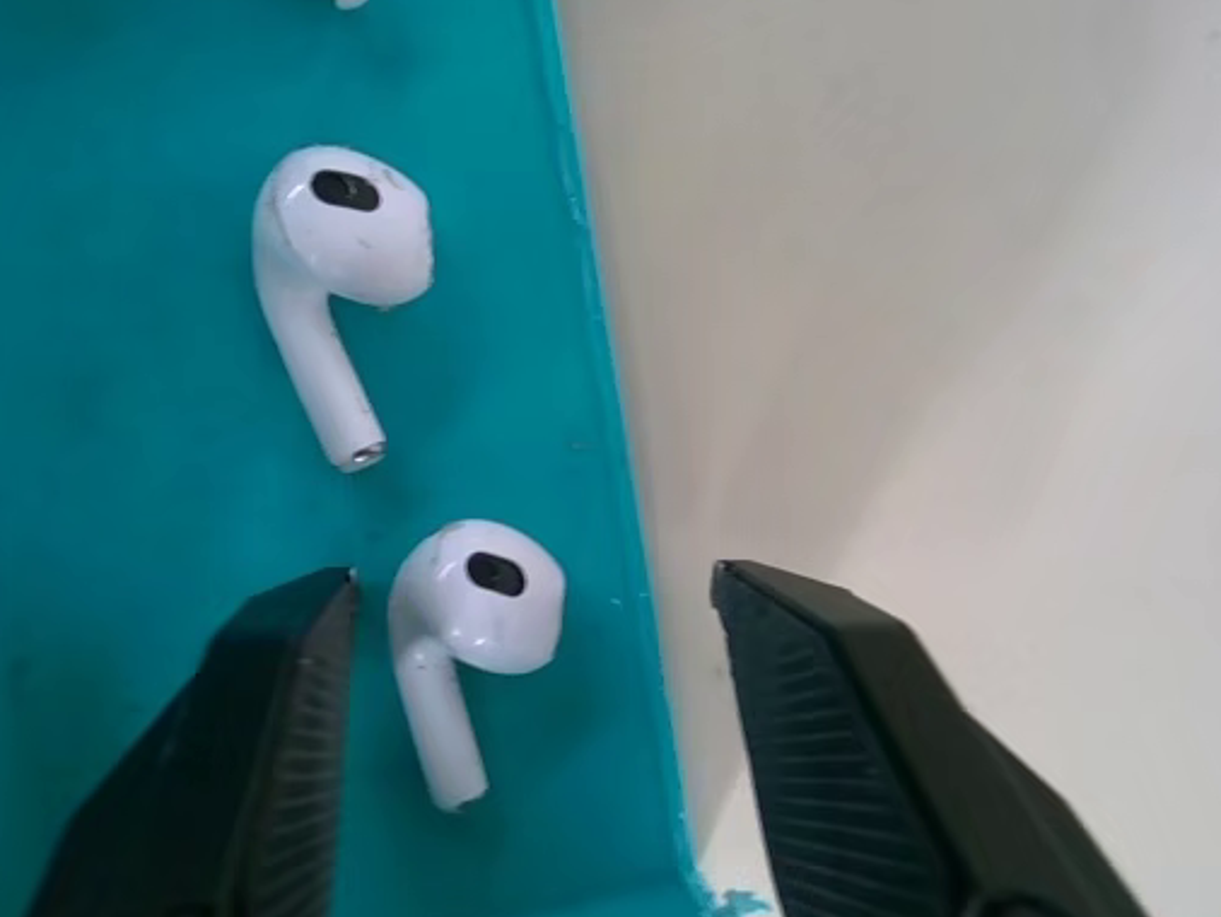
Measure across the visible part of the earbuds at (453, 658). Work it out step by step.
Physical size ~ 2.6 cm
Edges: (413, 739), (516, 532)
Size in pixels = sqrt((516 - 413)**2 + (739 - 532)**2) = 231 px
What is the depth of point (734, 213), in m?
0.114
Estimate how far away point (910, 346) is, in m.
0.117
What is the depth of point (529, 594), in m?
0.099
